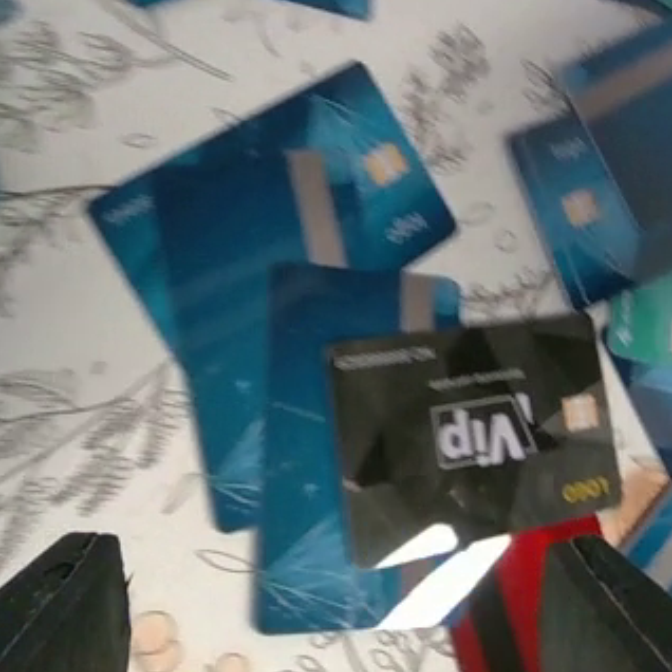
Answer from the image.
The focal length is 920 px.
Is pulling the blue credit card at (332, 119) to the right in the photo a way to move it away from the black Vip card at (476, 440)?

no

If the blue credit card at (332, 119) stays put and the black Vip card at (476, 440) is nudged so they touch, which way is the black Vip card at (476, 440) nudged, left or right, as the camera sees it?

left

